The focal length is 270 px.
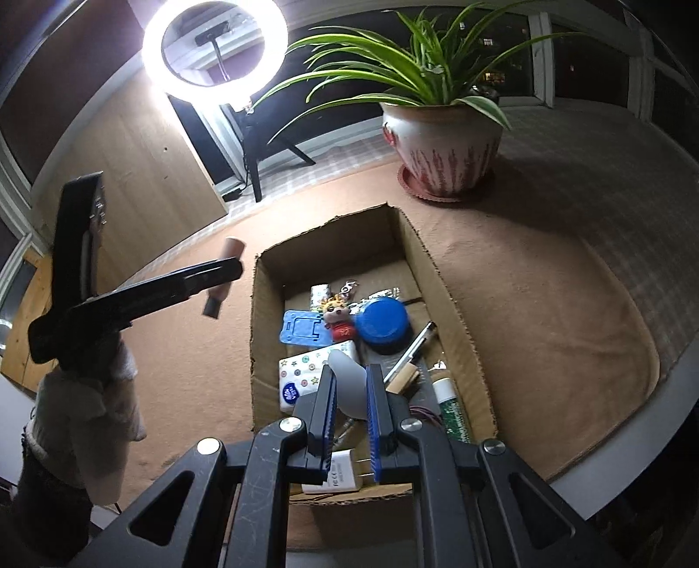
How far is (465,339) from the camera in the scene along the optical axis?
18.1cm

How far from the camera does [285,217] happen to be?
0.44 metres

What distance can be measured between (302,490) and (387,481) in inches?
6.52

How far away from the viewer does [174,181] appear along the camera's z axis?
17.39 inches

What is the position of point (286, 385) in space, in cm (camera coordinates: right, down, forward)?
(-5.8, 7.4, 23.1)

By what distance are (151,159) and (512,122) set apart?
81.2 centimetres

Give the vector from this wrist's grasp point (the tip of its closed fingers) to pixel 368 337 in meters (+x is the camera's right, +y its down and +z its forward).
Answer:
(0.016, -0.005, 0.120)

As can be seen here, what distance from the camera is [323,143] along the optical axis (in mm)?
562

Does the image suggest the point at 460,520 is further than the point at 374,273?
No

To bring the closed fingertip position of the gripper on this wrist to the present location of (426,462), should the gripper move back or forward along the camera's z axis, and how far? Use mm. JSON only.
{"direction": "back", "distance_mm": 70}

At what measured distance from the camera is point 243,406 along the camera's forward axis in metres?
0.27

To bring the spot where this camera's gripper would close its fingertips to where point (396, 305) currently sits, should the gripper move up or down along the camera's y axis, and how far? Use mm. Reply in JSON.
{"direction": "up", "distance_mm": 35}

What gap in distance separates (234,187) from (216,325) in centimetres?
40.7

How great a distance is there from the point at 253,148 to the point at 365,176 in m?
0.23

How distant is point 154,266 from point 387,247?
22.18 inches

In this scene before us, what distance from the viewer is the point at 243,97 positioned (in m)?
0.35

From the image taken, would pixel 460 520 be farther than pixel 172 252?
No

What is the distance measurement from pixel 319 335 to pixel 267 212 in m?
0.31

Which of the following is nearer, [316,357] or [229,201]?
[316,357]

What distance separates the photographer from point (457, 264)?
0.29m

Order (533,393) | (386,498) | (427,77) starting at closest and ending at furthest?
1. (386,498)
2. (533,393)
3. (427,77)

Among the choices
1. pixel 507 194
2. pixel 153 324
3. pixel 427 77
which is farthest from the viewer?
pixel 153 324

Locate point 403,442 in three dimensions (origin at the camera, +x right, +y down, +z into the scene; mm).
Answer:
(16, 42, 72)

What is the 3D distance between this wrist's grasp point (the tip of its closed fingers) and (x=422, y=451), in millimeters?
69

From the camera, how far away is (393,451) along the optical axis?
6.9 cm

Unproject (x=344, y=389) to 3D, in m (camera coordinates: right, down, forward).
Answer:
(-0.003, 0.040, 0.121)

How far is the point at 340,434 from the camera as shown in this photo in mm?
219
